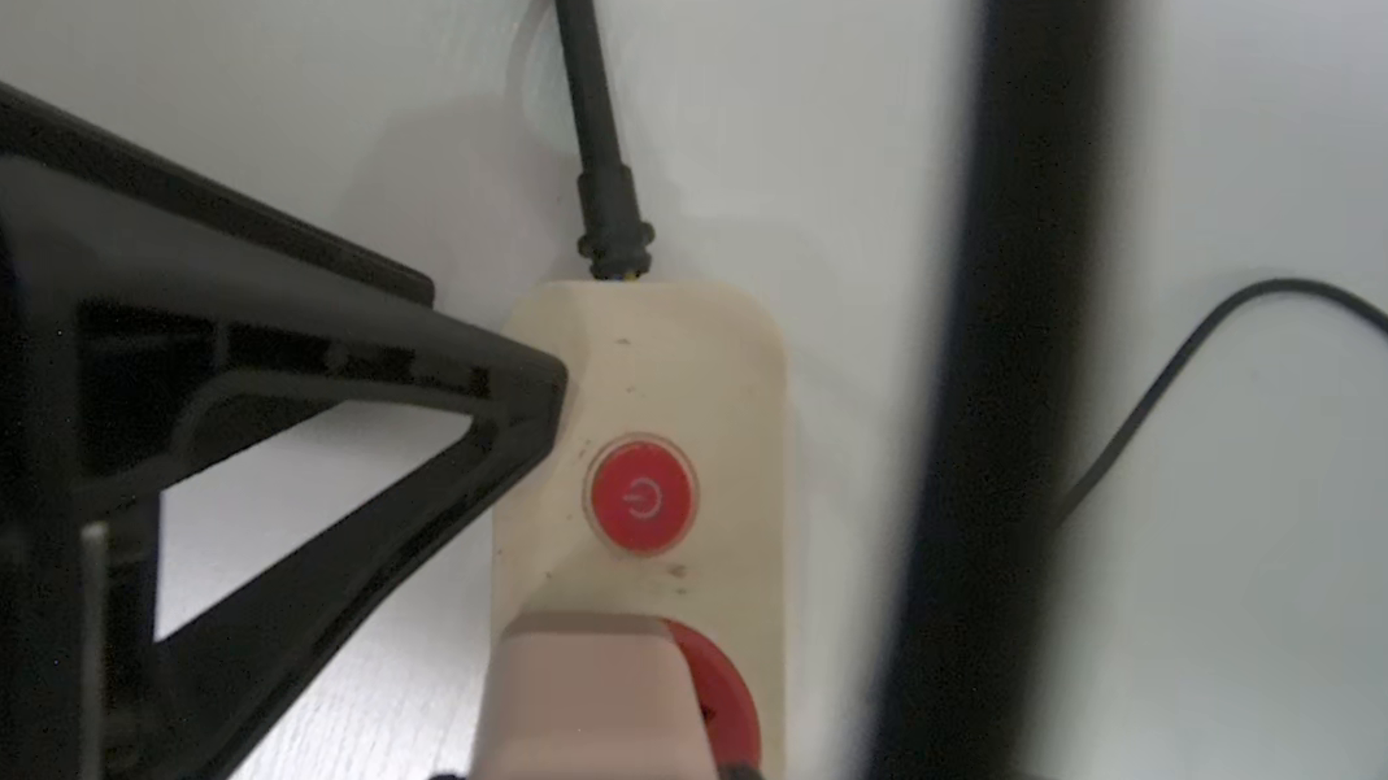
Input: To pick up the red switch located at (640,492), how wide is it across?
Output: 0.017 m
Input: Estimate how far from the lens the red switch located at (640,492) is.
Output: 0.135 m
